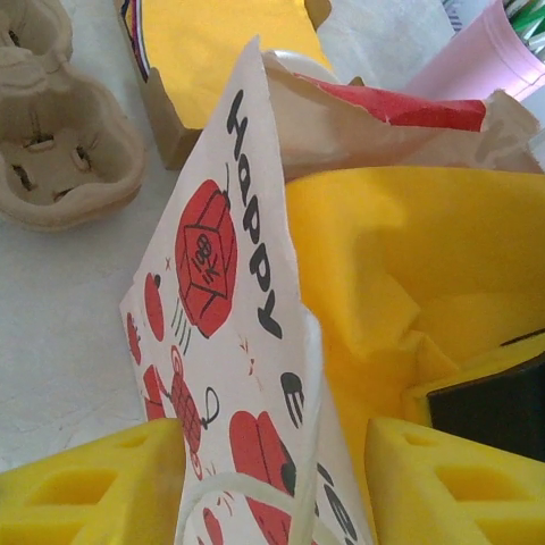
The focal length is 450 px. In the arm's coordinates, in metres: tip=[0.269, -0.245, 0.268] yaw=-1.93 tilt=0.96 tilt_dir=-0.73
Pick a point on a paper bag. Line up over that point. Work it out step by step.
Paper bag: at (220, 261)
Spot straight below the gripper: (274, 442)
Offset right in the image ≈ -0.001 m
Offset up in the image ≈ 0.056 m
Image right, in the arm's axes = (cos(yaw), sin(yaw)) = (cos(-1.93), sin(-1.93)) = (-0.352, -0.936)
Image up, in the arm's axes = (-sin(yaw), cos(yaw)) = (0.936, -0.352)
Move = offset right × image right + offset up × image up = -0.001 × (-0.352, -0.936) + 0.056 × (0.936, -0.352) = (0.053, -0.019) m
Goal = tip + move = (0.269, -0.245) + (0.053, -0.019) = (0.322, -0.264) m
Length of the move = √(0.053² + (-0.019)²) = 0.056 m
Lined up already (within 0.02 m)? 0.056 ≥ 0.02, so no
